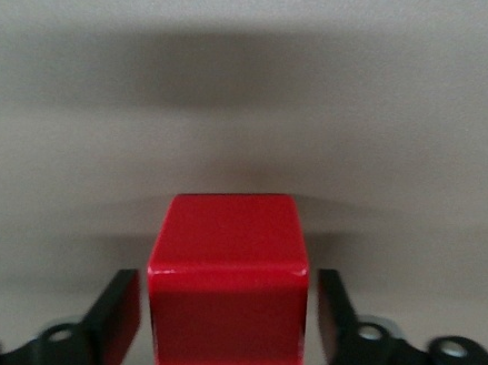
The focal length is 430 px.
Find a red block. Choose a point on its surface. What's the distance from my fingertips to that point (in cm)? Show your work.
Where the fingertips would meet: pixel (227, 289), depth ~ 16.4 cm
Red block: pixel (227, 269), depth ~ 12.9 cm
Forward = object depth - fingertip depth = 12.9 - 16.4 = -3.5 cm
Right of the fingertips ~ 0.2 cm
Down from the fingertips ~ -1.9 cm
Distance = sqrt(forward**2 + right**2 + down**2) = sqrt((-3.5)**2 + 0.2**2 + (-1.9)**2) = 4.0 cm
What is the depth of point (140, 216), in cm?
17.2
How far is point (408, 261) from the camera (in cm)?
18.2
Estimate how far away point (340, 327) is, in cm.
11.8
